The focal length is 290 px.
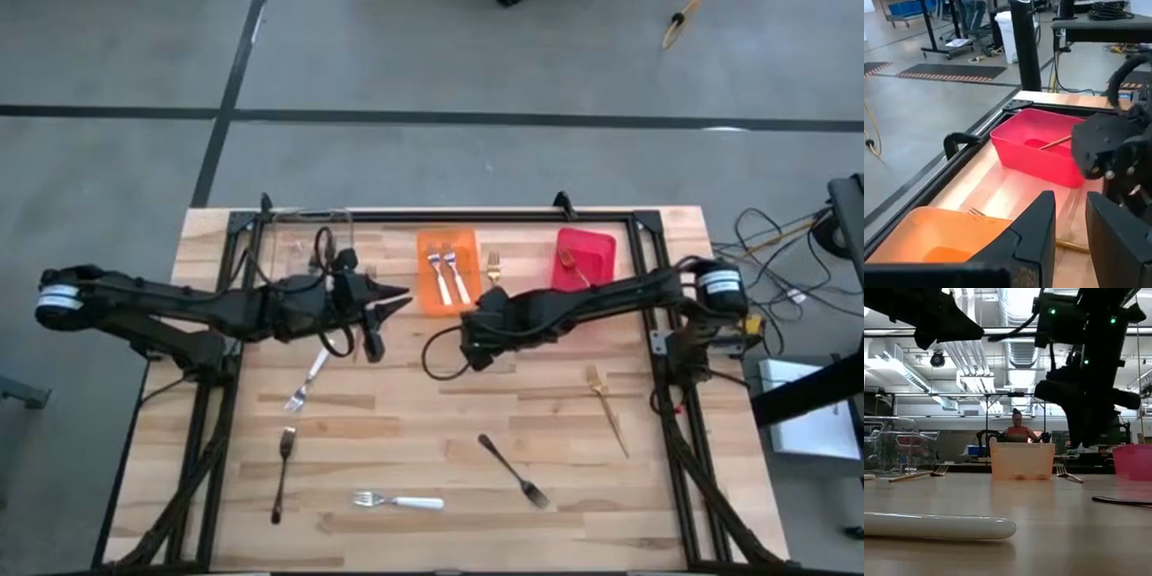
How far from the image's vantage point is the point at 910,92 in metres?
3.42

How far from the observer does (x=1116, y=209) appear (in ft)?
0.28

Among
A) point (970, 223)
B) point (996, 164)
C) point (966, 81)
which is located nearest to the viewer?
point (970, 223)

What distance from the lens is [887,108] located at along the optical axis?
312.2 centimetres

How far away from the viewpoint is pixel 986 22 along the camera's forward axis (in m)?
4.71

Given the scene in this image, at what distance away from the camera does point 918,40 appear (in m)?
5.33

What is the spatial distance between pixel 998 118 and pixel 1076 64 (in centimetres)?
305.4

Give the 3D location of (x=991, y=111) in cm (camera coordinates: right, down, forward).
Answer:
(-14.2, -29.9, 275.5)

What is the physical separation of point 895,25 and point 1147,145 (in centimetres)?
689.3

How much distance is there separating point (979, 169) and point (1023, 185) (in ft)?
0.34

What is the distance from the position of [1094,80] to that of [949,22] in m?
3.20

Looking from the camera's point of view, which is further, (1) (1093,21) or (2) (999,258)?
(1) (1093,21)

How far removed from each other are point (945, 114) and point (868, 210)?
1232mm

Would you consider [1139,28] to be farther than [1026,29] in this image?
No

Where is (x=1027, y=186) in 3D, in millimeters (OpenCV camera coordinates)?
(35, 72, 497)

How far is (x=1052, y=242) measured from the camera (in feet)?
0.25

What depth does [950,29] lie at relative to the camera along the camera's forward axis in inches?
199.46

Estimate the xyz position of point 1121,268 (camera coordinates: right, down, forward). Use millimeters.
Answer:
(27, 30, 67)

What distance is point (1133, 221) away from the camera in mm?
75

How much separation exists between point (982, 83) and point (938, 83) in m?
0.54

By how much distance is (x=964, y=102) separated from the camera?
9.832 feet

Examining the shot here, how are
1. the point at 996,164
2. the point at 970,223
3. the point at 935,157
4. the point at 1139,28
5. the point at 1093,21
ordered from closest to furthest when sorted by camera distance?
the point at 970,223 < the point at 996,164 < the point at 1139,28 < the point at 1093,21 < the point at 935,157

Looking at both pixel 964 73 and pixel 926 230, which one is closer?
pixel 926 230
